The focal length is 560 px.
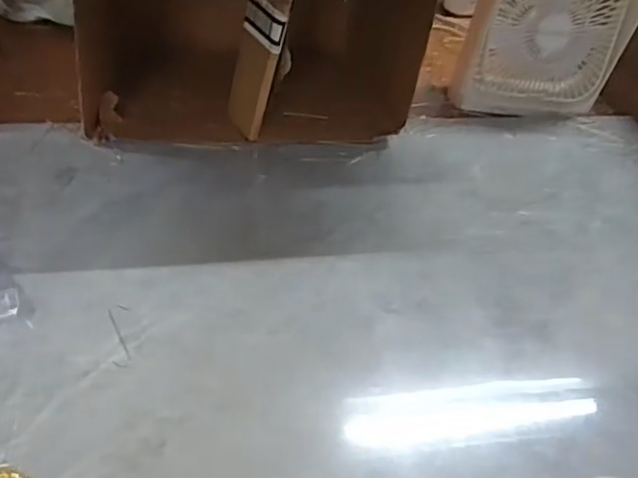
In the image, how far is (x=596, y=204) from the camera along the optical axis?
659mm

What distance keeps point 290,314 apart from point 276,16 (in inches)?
11.91

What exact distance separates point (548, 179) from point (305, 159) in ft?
0.93

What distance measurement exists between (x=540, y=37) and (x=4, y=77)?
68.4cm

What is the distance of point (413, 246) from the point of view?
568mm

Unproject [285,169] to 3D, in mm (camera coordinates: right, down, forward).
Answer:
(-39, -73, 634)

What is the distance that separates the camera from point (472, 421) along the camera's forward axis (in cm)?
43.6

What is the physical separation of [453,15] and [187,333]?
83.1 centimetres

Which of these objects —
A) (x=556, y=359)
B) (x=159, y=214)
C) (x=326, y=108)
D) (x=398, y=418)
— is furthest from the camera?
(x=326, y=108)

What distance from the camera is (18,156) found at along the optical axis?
589 millimetres

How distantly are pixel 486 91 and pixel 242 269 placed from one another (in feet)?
1.48

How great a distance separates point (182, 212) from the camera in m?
0.56

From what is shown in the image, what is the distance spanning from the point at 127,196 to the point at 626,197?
557 millimetres

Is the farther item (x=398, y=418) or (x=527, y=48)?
(x=527, y=48)

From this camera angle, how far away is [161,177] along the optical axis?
0.60 m

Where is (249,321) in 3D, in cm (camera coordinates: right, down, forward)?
(-6.0, 7.2, 47.1)

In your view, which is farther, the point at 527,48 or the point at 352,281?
the point at 527,48

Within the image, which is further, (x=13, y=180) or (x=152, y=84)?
(x=152, y=84)

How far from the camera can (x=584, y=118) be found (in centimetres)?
81.4

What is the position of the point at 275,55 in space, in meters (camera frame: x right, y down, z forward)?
(-0.047, -0.184, 0.602)

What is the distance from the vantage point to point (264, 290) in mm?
497

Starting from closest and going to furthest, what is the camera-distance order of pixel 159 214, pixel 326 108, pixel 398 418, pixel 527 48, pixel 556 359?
pixel 398 418
pixel 556 359
pixel 159 214
pixel 326 108
pixel 527 48

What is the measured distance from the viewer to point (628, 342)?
51.3cm
